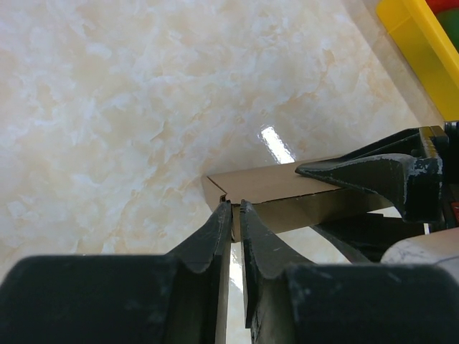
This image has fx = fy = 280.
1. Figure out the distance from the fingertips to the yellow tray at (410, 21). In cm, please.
It measures 31.2 cm.
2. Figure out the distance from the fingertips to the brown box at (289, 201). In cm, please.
It measures 3.7 cm.
